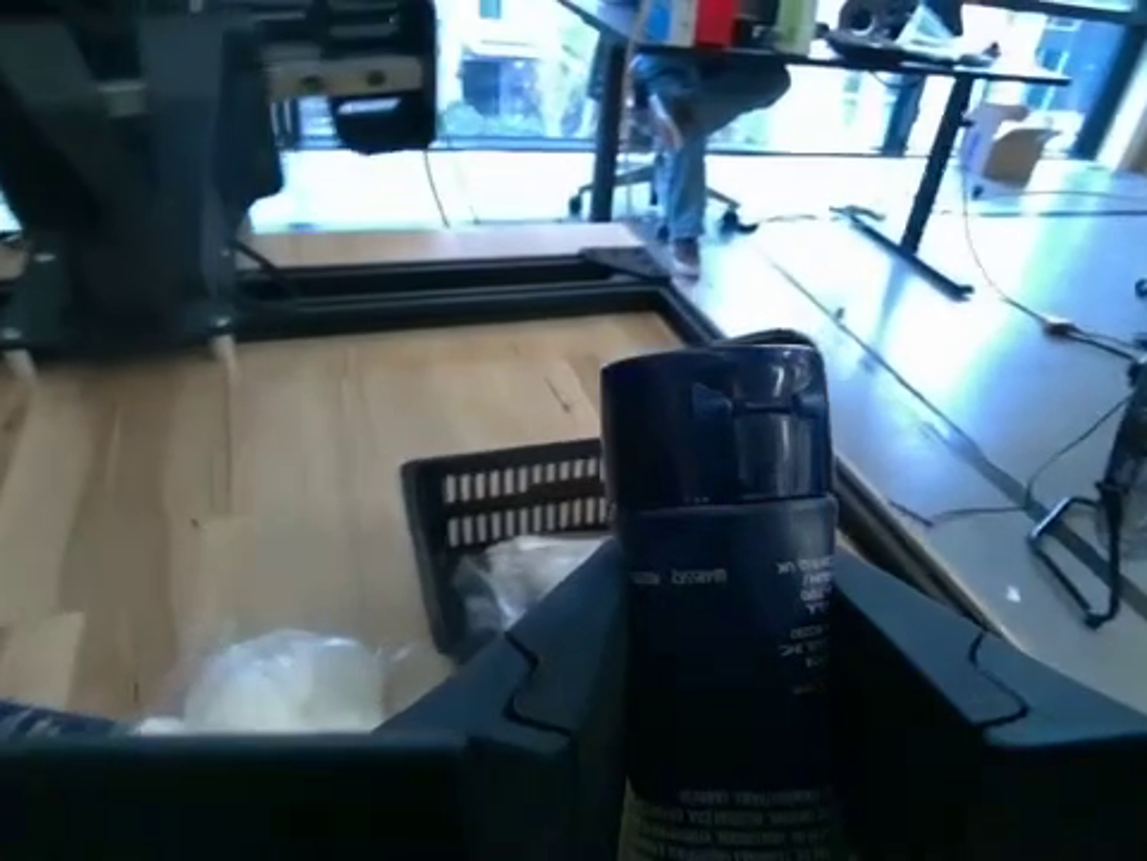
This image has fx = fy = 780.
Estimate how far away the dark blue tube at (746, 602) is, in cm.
8.8
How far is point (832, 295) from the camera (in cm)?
278.7
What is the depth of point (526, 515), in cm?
38.3
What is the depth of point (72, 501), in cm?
37.4
